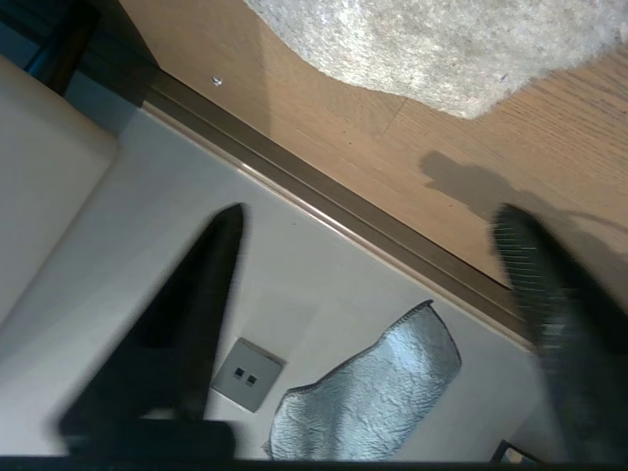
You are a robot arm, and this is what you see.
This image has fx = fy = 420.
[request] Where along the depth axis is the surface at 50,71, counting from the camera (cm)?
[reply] Around 59.0 cm
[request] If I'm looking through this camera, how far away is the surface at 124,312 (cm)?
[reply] Around 68.6 cm
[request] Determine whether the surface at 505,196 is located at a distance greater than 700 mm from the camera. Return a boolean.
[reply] False
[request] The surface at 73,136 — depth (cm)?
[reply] Around 56.1 cm
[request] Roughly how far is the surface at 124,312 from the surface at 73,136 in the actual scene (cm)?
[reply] Around 27.9 cm
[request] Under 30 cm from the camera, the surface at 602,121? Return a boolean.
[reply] True
